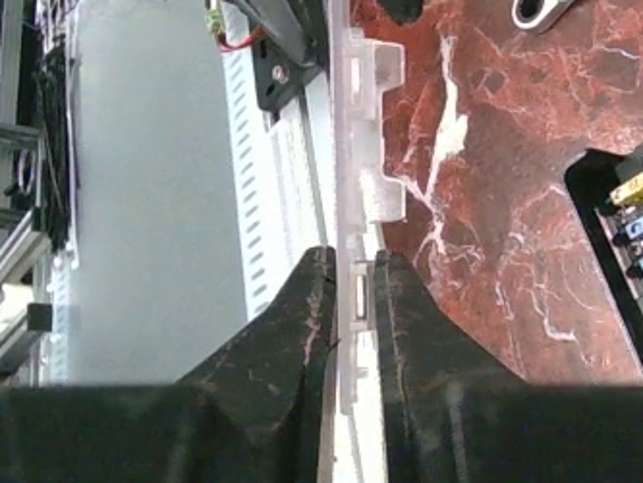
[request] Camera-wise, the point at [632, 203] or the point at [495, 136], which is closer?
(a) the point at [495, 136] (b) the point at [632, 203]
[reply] (b) the point at [632, 203]
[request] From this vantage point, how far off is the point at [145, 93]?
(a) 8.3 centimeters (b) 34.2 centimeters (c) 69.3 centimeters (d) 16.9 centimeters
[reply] (c) 69.3 centimeters
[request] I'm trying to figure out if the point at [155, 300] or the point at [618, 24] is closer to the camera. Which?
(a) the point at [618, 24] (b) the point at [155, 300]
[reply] (a) the point at [618, 24]
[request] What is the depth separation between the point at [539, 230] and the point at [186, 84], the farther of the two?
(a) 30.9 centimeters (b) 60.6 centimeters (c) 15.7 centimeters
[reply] (a) 30.9 centimeters
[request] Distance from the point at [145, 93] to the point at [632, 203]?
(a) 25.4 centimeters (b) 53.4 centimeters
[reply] (b) 53.4 centimeters
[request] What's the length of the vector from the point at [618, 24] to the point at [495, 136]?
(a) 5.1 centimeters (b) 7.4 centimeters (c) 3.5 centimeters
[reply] (b) 7.4 centimeters
